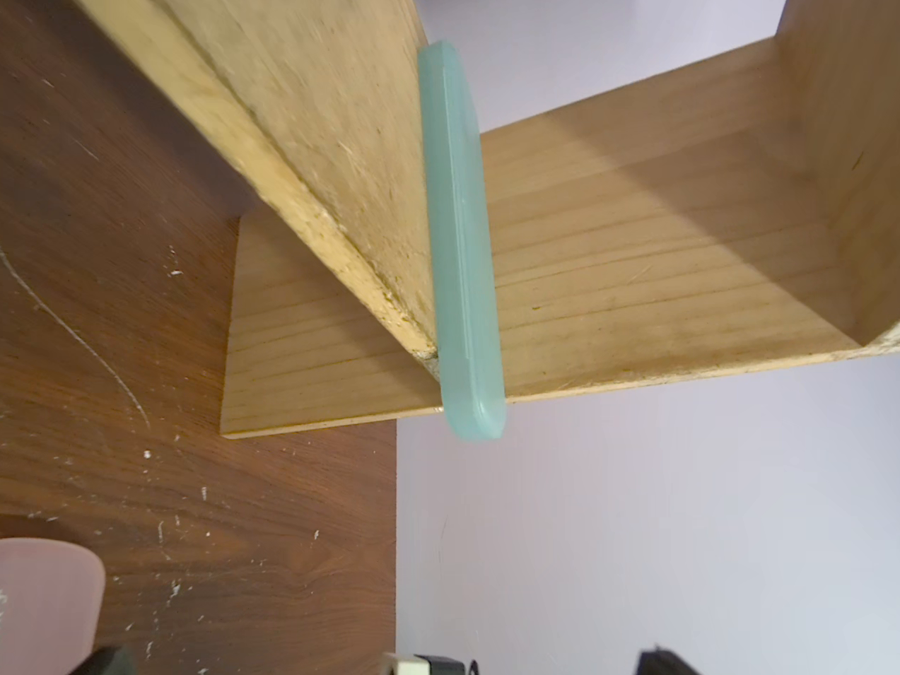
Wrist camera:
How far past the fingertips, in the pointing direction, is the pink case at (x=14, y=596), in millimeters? 102
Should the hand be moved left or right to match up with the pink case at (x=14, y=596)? left
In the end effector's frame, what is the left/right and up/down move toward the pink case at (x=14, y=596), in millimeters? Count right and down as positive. [-187, 99]
